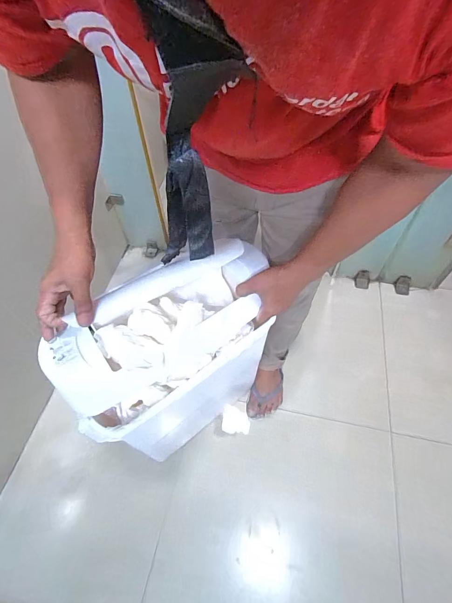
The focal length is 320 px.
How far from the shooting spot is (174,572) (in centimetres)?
77.1

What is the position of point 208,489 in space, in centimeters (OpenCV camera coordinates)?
(-4.6, 51.0, 87.2)

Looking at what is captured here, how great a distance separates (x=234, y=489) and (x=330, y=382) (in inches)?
17.86

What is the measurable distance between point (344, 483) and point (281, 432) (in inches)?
8.26

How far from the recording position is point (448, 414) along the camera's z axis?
105.4cm

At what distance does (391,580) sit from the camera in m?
0.75

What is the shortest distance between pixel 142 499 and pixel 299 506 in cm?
42.2

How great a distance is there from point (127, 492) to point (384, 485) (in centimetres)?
69.4

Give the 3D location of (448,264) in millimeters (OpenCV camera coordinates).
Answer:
(764, -126, 1103)

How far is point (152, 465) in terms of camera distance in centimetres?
90.2

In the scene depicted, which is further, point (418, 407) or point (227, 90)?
point (418, 407)

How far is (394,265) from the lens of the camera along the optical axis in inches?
46.93

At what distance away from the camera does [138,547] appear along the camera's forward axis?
2.637 ft

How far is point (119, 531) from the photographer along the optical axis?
820 mm

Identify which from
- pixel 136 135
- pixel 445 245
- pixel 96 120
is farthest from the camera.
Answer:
pixel 136 135

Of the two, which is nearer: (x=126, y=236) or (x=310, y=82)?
(x=310, y=82)

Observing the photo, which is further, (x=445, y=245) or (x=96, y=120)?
(x=445, y=245)

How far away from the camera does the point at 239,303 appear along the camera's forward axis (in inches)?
23.37

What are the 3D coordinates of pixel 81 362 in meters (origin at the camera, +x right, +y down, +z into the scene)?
(-0.221, 0.094, 0.490)

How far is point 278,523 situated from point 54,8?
40.29 inches

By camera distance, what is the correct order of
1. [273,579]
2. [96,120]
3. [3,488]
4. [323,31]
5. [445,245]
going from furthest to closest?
[445,245] > [3,488] > [273,579] > [96,120] > [323,31]

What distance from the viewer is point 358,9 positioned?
6.64 inches

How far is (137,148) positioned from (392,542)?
153.6 centimetres
